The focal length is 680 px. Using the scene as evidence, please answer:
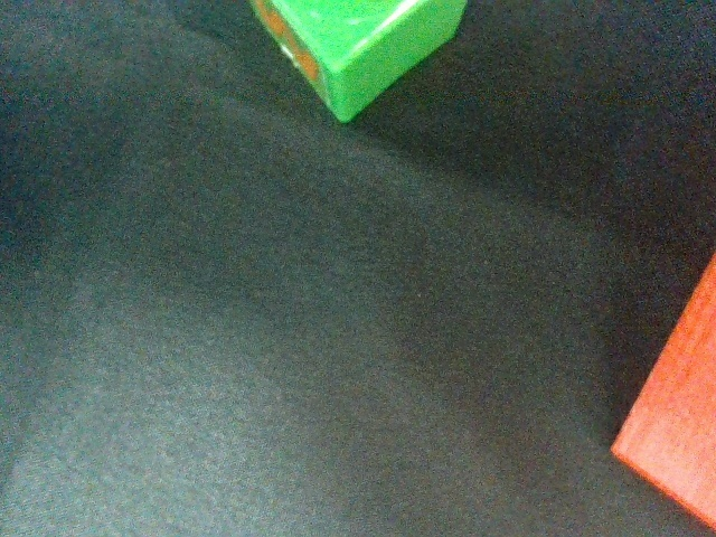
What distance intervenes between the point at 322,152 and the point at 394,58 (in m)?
0.028

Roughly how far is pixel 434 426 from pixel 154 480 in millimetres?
61

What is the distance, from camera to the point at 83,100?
0.488 feet

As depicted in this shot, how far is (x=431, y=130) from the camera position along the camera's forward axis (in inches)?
5.80

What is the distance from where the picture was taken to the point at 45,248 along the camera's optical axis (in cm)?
14.9

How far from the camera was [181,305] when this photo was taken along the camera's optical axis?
0.486ft

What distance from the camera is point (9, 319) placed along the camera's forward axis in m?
0.149

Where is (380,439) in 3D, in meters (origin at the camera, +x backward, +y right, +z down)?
(-0.147, 0.005, 0.037)

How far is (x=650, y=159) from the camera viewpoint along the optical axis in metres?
0.146

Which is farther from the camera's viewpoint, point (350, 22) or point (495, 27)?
point (495, 27)

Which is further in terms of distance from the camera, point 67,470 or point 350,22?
point 67,470

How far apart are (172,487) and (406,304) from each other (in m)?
0.064

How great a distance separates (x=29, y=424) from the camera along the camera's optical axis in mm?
149

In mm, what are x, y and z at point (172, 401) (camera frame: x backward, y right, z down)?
(-148, -40, 28)

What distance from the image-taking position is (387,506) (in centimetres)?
14.7

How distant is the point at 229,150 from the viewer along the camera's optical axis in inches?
5.83

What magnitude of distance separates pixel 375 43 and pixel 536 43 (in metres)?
0.052

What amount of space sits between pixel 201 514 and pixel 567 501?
0.257ft

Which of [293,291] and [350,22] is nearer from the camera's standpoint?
[350,22]

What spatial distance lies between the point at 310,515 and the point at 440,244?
0.065 metres

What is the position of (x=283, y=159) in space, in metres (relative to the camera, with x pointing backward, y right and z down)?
(-0.148, -0.017, -0.024)
